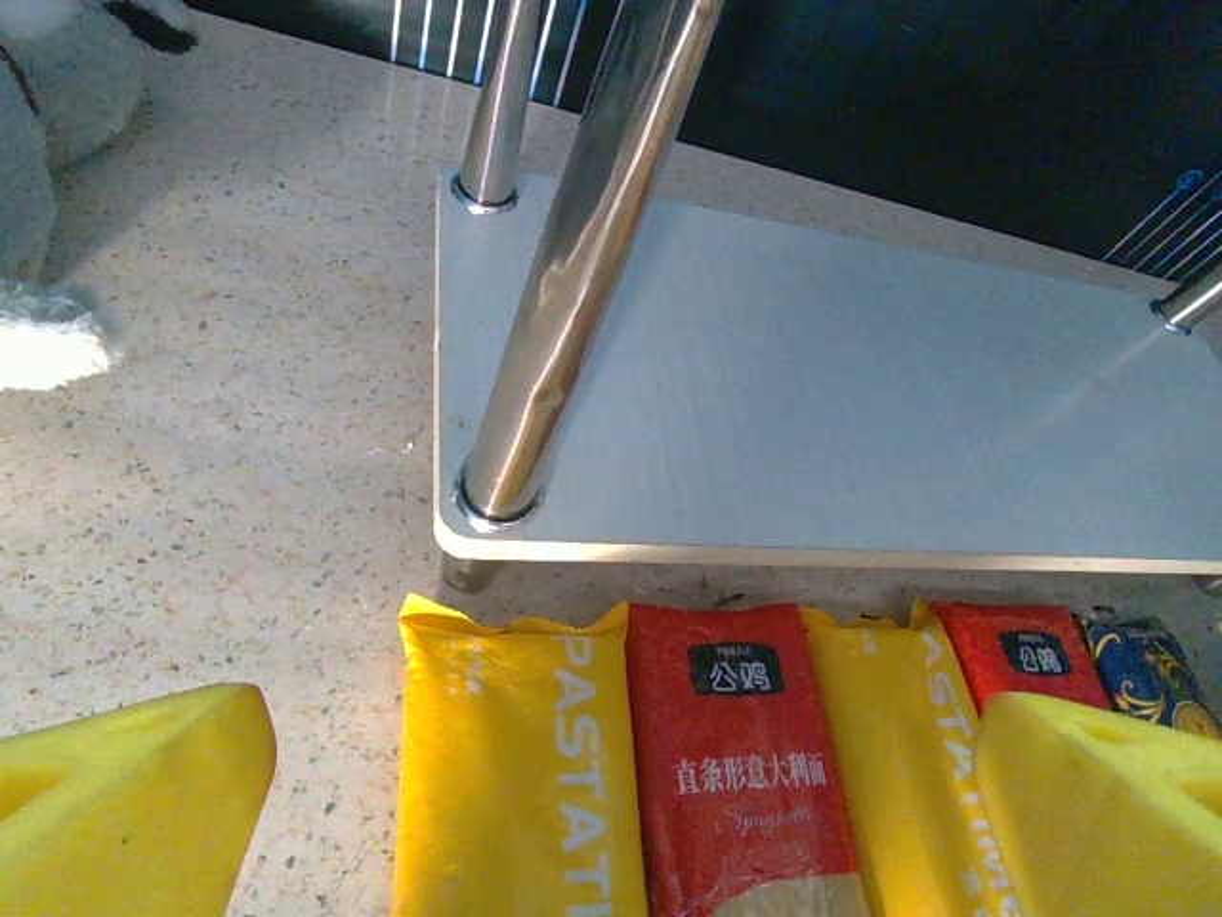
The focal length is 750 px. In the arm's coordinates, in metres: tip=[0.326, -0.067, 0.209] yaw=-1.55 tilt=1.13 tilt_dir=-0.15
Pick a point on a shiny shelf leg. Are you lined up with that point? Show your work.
Shiny shelf leg: at (575, 268)
Going straight down, the gripper lands at: (431, 880)
Offset right in the image ~ -0.006 m, after correcting for the viewing angle (in raw pixels, the point is right of the landing spot)
Offset up in the image ~ 0.108 m
Image right, in the arm's axes = (cos(yaw), sin(yaw)) = (cos(-1.55), sin(-1.55)) = (0.021, -1.000)
Image up, in the arm's axes = (-sin(yaw), cos(yaw)) = (1.000, 0.021)
Move = offset right * image right + offset up * image up = -0.006 * (0.021, -1.000) + 0.108 * (1.000, 0.021) = (0.108, 0.008) m
Goal = tip + move = (0.326, -0.067) + (0.108, 0.008) = (0.434, -0.059) m
Length of the move = sqrt(0.108**2 + 0.008**2) = 0.108 m
Lined up (within 0.02 m)? 0.108 >= 0.02, so no
